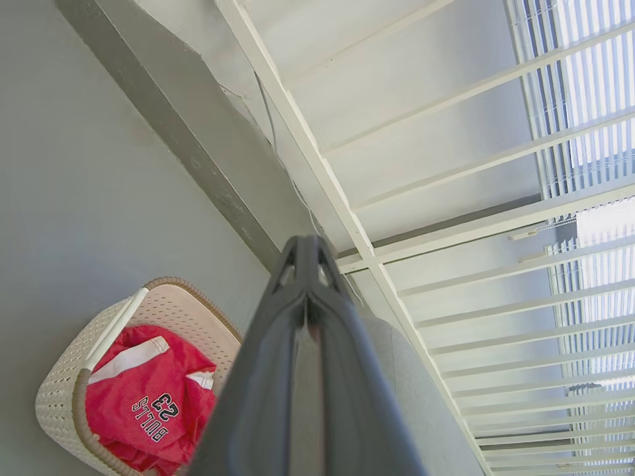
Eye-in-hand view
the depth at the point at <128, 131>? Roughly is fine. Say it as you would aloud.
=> sixty centimetres
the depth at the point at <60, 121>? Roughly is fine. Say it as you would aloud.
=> forty-eight centimetres
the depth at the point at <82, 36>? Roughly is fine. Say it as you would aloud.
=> fifty-five centimetres
